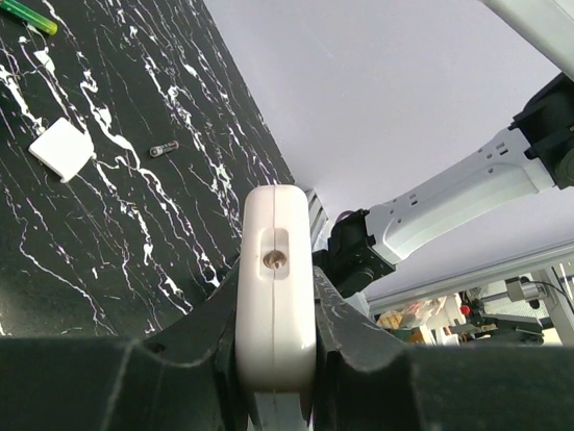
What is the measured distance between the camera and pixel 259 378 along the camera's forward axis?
0.256 feet

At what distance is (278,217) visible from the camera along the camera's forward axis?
0.320 ft

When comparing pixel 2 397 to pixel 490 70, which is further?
pixel 490 70

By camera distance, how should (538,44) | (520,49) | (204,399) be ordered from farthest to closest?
(520,49)
(538,44)
(204,399)

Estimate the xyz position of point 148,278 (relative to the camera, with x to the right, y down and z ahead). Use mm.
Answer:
(-118, 54, 344)

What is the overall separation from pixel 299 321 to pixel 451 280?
2.806ft

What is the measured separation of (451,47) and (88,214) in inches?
25.48

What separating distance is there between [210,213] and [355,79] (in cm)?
43.1

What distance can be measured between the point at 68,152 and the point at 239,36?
1.722ft

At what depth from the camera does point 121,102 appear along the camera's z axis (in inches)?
15.63

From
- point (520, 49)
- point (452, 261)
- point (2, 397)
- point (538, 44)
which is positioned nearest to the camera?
point (2, 397)

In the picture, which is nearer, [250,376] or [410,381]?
[410,381]

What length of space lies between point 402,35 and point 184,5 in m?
0.37

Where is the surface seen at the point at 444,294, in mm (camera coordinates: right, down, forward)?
(334, 167, 859)

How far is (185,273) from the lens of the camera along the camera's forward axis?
392 mm

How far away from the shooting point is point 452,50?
697 millimetres

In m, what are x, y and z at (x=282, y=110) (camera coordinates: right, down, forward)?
(-0.008, -0.205, 0.798)

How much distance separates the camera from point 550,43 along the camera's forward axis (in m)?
0.32

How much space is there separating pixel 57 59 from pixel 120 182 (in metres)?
0.12

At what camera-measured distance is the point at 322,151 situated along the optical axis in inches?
32.11

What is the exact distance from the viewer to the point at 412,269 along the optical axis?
884 mm

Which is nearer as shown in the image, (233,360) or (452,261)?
(233,360)

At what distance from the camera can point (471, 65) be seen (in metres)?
0.70
